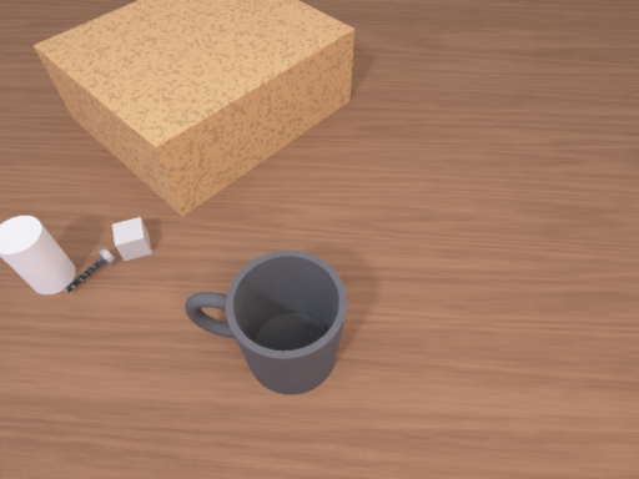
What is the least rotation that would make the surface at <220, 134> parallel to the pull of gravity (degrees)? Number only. 0
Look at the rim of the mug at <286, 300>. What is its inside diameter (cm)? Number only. 6.4
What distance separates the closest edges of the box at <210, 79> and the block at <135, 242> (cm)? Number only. 3.1
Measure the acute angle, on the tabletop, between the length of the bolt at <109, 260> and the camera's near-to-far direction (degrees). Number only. 37
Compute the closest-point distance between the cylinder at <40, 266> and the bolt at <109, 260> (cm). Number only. 0.5
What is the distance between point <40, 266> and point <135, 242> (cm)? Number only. 6.7
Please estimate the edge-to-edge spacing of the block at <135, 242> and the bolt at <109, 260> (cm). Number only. 0.5
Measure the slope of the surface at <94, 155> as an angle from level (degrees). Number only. 0
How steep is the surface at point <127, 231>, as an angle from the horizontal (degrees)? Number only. 0
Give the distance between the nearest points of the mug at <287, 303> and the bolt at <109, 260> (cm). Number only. 10.3
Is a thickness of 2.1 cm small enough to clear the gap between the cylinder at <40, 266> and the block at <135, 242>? Yes
